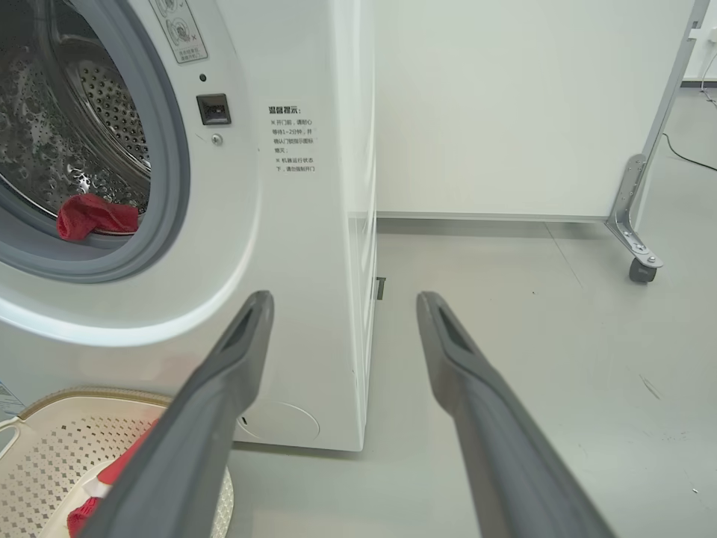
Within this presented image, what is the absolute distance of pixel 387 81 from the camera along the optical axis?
77.5cm

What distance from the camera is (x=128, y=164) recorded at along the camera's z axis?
24.08 inches

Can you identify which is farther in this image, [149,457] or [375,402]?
[375,402]

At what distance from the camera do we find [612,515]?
16.77 inches

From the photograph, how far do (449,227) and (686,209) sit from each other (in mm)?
666

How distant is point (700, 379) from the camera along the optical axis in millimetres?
593

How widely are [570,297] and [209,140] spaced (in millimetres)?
758

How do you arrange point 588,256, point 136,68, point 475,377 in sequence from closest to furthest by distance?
point 475,377 < point 136,68 < point 588,256

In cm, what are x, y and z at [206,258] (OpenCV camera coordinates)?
(-14.3, -1.0, 33.5)

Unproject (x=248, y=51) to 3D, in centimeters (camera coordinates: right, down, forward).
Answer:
(-6.9, -13.6, 23.1)

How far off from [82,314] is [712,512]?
2.565ft

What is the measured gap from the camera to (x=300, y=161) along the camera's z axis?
0.27 m

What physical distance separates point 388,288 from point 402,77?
1.411 ft

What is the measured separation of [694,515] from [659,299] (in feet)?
1.49

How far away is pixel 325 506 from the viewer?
44.7 cm

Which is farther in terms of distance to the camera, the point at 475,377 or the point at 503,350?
the point at 503,350

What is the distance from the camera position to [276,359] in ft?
1.26

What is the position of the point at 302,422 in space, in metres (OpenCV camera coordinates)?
(-0.073, 0.196, 0.451)

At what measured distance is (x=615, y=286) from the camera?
0.80 m

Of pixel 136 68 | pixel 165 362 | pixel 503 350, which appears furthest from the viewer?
pixel 503 350

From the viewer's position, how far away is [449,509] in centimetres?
44.2

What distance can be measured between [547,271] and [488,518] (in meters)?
0.89

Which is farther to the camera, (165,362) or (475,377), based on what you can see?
(165,362)
